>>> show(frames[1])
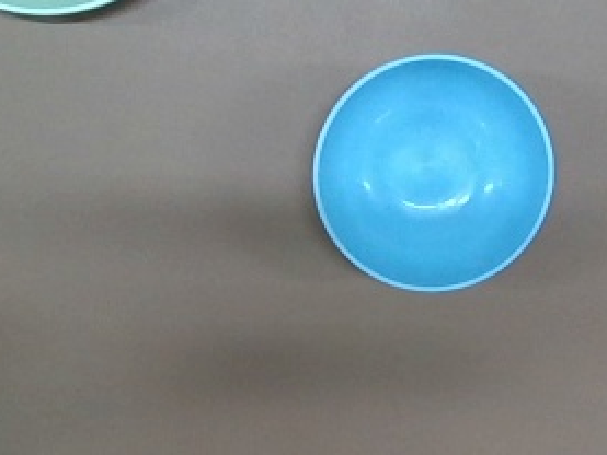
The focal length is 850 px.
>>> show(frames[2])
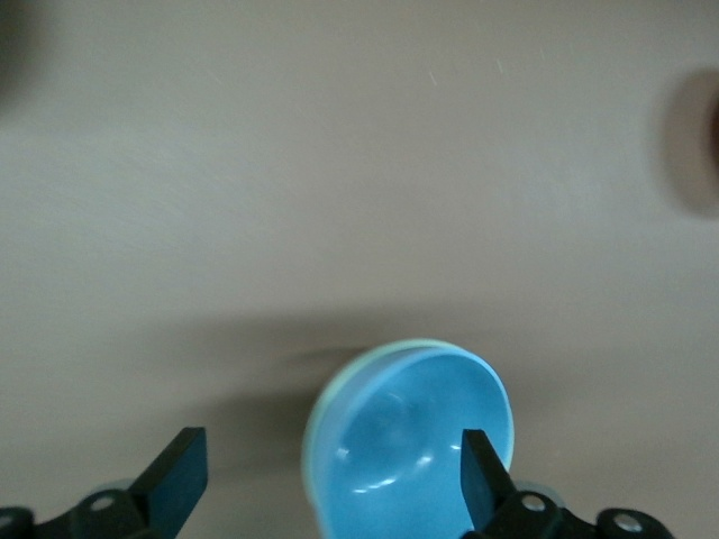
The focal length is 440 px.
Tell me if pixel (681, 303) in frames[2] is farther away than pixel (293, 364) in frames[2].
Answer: Yes.
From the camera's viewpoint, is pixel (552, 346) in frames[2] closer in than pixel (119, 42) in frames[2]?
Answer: No.
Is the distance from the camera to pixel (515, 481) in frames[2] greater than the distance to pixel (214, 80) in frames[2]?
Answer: Yes.
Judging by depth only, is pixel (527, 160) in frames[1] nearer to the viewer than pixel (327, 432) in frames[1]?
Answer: Yes.
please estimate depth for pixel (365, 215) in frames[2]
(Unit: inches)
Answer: 12.0 inches.
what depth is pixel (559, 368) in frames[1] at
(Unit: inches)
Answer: 21.6 inches.
